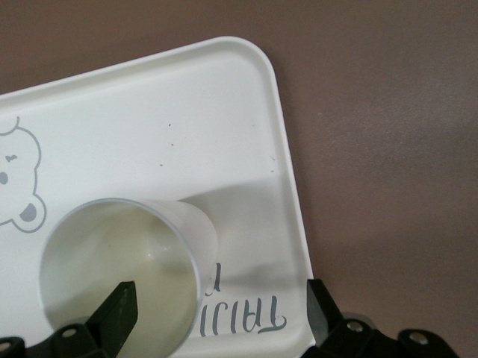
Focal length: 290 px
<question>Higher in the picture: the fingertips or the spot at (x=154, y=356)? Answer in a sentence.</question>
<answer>In the picture, the fingertips appear higher than the spot at (x=154, y=356).</answer>
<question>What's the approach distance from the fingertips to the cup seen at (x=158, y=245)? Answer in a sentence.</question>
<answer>In the pointing direction, the distance still to close between the jaws and the cup seen at (x=158, y=245) is 4.6 centimetres.</answer>
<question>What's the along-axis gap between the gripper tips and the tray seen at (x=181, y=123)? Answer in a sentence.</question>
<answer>Depth-wise, along the approach, the tray seen at (x=181, y=123) lies in front of the fingers by 5.1 centimetres.</answer>
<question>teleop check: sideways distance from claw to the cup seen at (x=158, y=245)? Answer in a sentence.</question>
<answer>The TCP must translate sideways to align with the cup seen at (x=158, y=245), by 4.8 centimetres to the left.</answer>
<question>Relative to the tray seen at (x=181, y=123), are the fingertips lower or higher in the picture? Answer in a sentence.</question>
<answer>The fingertips are lower in the picture.</answer>
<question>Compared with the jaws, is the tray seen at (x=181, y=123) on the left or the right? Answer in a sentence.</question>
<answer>Aligning the TCP with the tray seen at (x=181, y=123) requires a shift to the left.</answer>
